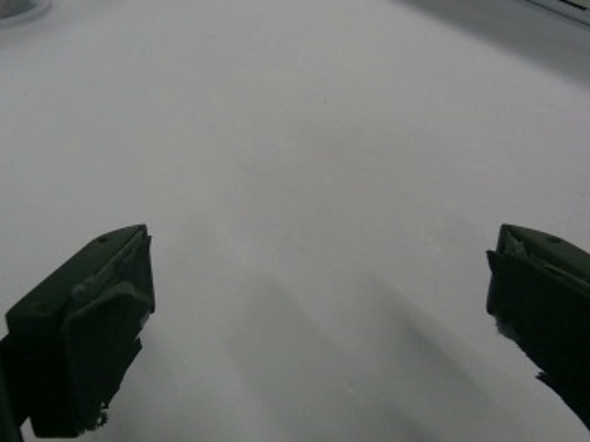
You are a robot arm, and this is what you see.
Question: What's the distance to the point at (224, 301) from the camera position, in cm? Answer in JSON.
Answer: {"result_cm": 12.9}

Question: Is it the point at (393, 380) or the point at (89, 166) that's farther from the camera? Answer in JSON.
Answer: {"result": "point at (89, 166)"}

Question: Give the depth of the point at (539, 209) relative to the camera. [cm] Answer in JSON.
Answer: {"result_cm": 14.7}

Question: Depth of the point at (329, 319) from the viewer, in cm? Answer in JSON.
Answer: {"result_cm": 12.6}

